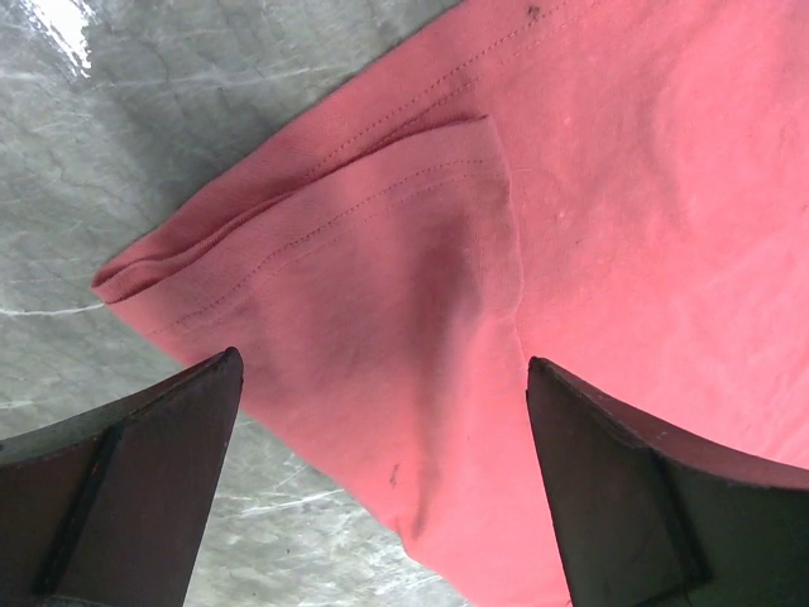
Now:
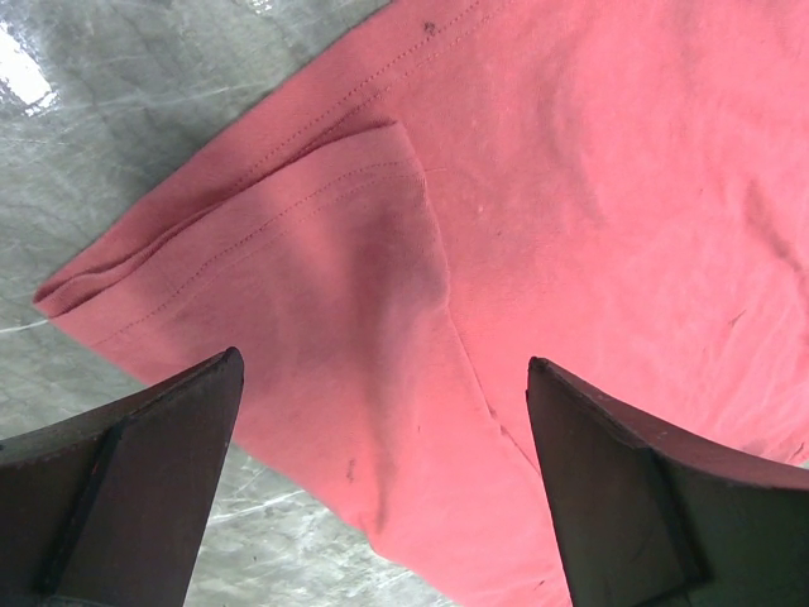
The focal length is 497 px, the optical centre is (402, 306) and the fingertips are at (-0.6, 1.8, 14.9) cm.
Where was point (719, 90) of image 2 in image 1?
out of view
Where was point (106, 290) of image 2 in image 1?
[165, 279]
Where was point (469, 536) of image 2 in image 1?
[504, 548]
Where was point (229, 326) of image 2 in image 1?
[286, 323]
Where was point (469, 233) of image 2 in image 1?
[546, 239]
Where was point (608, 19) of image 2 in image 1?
[734, 9]
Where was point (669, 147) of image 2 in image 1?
[777, 157]
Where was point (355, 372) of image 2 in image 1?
[409, 378]
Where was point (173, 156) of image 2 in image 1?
[245, 140]
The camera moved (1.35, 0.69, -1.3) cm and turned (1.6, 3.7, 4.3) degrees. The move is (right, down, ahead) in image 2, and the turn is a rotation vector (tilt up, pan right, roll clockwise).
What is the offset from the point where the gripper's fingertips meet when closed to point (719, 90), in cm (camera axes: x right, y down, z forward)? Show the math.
Same point in image 1: out of view, so can't triangulate
Depth by eye ≈ 21.7 cm
Right of the camera ≈ 14.0 cm
Down from the camera ≈ -9.6 cm
From the fingertips = (right, down, depth) - fingertips = (14.0, -9.6, 21.7) - (-0.6, 1.8, 14.9) = (14.6, -11.4, 6.8) cm
Between the fingers? no
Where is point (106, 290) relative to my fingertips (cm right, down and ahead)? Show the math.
Same point in image 1: (165, 279)
Lens distortion: small
Without the rotation = (165, 279) rotated by (-1.6, -3.7, -4.3) degrees = (124, 312)
Parallax in y = 312 - 290 = 22 px
Pixels from centre = 312 - 306 = 6 px
Depth = (focal length × move down - pixels from centre × move ahead) / parallax = (497 × 0.69 - 6 × (-1.3)) / 22 = (342.93 - (-7.8)) / 22 = 350.73 / 22 = 15.9 cm
Right of the camera = (x - centre x) × depth / focal length = (106 - 402) × 15.9 / 497 = -9.5 cm
Down from the camera = (y - centre y) × depth / focal length = (290 - 306) × 15.9 / 497 = -0.5 cm
From the fingertips = (right, down, depth) - fingertips = (-9.5, -0.5, 15.9) - (-0.6, 1.8, 14.9) = (-8.9, -2.3, 1.0) cm
Between the fingers? no
